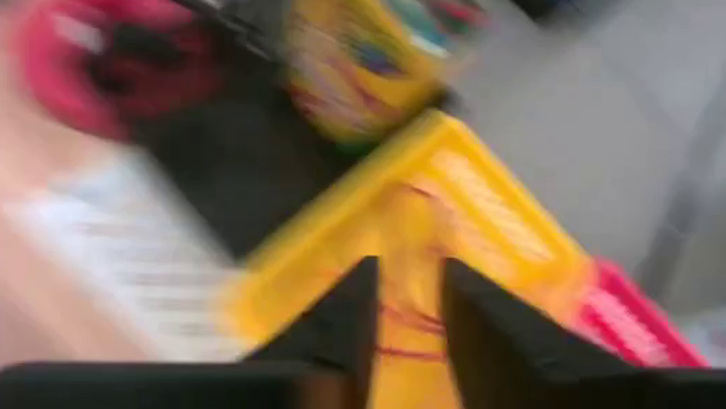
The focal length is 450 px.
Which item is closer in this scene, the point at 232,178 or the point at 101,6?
the point at 232,178

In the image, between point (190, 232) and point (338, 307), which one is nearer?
point (338, 307)

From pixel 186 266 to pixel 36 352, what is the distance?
0.102m

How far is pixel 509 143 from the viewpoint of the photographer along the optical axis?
1.754 m

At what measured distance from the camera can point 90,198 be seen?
337 mm

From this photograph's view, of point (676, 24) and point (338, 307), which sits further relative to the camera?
point (676, 24)

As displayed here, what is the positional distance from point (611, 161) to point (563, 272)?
199.1cm

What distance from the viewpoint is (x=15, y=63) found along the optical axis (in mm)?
338

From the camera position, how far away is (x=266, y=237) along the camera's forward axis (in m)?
0.243

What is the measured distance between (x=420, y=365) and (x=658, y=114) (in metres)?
2.554

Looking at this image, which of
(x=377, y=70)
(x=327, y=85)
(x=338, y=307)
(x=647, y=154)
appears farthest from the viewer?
(x=647, y=154)

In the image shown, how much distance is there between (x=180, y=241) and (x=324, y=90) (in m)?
0.182

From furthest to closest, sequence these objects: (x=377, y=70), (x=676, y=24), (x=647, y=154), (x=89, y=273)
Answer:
(x=676, y=24) > (x=647, y=154) > (x=89, y=273) > (x=377, y=70)

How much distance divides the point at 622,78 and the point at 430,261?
247.7cm

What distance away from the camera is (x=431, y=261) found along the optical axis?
0.859ft

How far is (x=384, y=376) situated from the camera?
9.44 inches

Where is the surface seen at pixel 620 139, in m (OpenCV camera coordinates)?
(1.198, -0.303, 2.036)

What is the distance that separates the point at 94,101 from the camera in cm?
34.0

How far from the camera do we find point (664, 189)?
2011 mm

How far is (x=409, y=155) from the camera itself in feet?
0.711

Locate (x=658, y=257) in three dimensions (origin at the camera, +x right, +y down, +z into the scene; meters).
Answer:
(1.221, 0.217, 1.804)

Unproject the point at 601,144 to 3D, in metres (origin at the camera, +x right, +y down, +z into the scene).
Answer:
(1.077, -0.269, 1.974)

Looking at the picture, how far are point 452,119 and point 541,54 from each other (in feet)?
6.914
